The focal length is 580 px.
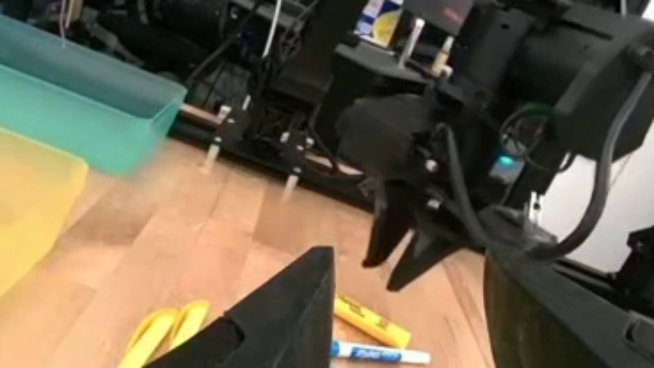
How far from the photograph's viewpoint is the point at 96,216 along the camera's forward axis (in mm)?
496

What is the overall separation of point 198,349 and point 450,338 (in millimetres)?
503

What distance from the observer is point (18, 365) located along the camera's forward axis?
317mm

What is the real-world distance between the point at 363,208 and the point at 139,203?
32.2 centimetres

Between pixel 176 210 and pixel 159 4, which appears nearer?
pixel 176 210

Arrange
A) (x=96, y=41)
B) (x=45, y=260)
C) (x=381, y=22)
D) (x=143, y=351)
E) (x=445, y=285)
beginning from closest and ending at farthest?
(x=143, y=351), (x=45, y=260), (x=445, y=285), (x=381, y=22), (x=96, y=41)

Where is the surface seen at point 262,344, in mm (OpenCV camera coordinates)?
(-7, 19, 68)

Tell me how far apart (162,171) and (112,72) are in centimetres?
16.1

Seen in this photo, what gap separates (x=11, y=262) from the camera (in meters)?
0.35

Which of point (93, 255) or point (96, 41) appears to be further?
point (96, 41)

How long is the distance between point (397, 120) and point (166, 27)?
276.8 cm

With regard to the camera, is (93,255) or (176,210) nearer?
(93,255)

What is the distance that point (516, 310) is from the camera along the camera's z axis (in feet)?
0.28

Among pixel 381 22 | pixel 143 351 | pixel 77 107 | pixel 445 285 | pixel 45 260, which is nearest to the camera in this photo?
pixel 143 351

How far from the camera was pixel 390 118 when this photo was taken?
0.35 meters

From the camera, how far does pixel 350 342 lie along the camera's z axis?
0.47m

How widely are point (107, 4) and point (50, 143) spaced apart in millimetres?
2576

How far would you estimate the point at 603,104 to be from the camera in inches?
11.79

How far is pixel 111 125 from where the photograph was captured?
0.55 metres

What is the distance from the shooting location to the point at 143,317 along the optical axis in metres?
0.40

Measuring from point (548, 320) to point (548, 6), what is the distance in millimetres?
307

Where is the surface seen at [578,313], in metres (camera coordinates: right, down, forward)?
(0.033, 0.017, 0.074)

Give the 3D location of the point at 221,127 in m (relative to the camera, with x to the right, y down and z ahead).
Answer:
(-0.141, -0.077, 0.780)
